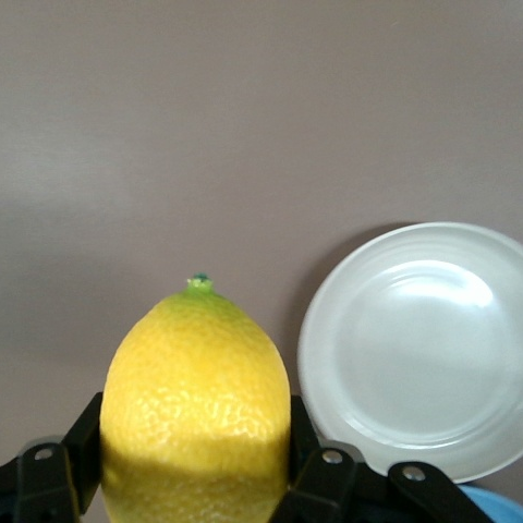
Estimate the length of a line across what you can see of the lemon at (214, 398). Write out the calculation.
True span ≈ 5.8 cm
Edges: (102, 398), (289, 398)
Span in the image = 289 - 102 = 187 px
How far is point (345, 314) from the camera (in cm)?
32.1
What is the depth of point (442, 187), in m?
0.321
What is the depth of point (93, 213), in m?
0.336
